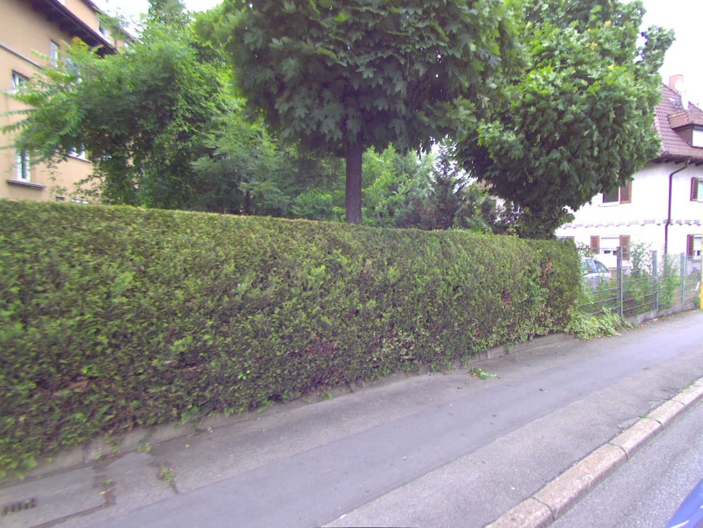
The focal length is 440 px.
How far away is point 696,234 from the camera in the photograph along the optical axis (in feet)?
73.2

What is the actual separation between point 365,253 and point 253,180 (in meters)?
5.80

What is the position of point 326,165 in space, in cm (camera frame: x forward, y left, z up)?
(1038, 59, 225)

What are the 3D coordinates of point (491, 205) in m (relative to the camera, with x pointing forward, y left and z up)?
(9.48, -3.09, 1.23)

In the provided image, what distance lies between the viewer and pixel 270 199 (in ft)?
27.2

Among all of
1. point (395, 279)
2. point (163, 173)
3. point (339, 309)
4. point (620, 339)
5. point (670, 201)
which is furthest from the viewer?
point (670, 201)

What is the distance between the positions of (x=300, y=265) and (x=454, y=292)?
2.09 m

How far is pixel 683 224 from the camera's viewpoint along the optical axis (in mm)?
21939

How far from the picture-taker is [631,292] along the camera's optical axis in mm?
9458

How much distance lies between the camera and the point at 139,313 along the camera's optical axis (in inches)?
114

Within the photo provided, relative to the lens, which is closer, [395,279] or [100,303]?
[100,303]

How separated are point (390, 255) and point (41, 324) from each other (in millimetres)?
2827

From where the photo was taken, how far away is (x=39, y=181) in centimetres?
1678

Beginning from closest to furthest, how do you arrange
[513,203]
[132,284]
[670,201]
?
[132,284], [513,203], [670,201]

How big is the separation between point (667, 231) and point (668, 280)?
1313 centimetres

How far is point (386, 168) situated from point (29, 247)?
27.1 ft

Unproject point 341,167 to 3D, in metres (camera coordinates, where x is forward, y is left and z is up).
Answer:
(9.82, 0.22, 2.10)

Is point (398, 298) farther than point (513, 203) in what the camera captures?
No

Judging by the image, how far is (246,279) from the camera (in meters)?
3.40

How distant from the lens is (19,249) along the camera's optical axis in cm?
257

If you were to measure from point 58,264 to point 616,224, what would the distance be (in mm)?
27161

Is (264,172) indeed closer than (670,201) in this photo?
Yes

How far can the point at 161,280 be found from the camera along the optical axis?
3.02m
